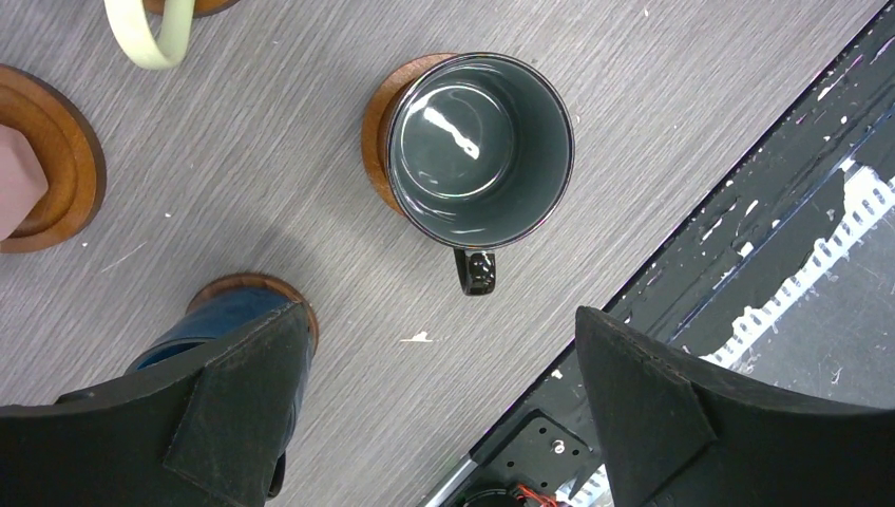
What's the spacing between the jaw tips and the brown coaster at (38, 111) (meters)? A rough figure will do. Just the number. 0.27
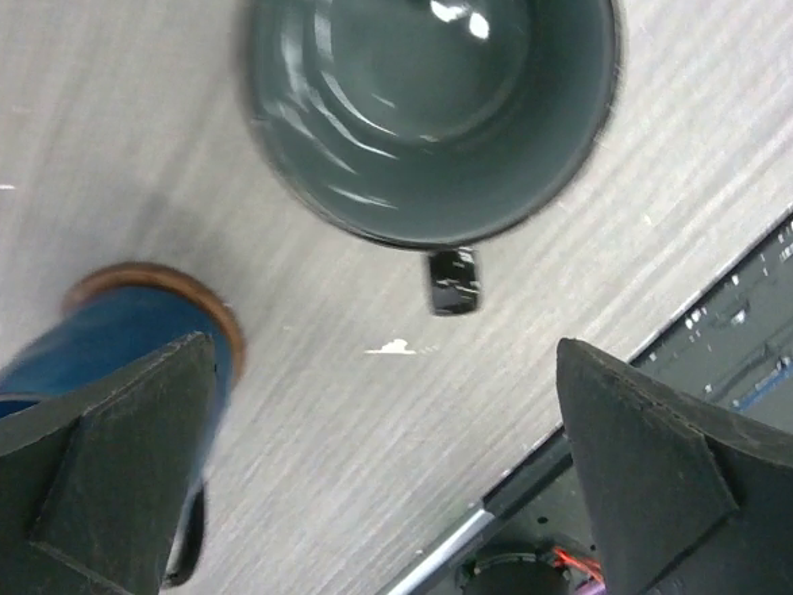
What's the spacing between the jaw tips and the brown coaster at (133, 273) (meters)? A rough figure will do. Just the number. 0.17
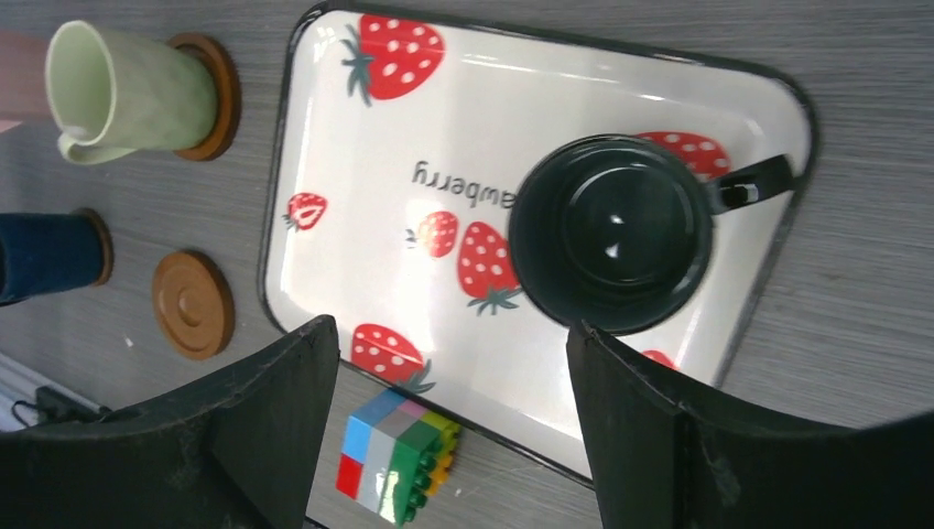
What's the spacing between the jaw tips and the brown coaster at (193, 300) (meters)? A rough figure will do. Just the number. 0.41
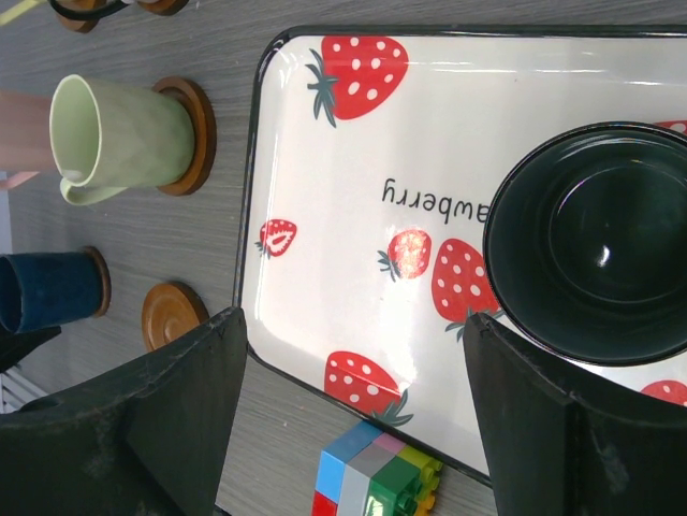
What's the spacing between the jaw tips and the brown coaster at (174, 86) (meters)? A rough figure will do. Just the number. 0.37
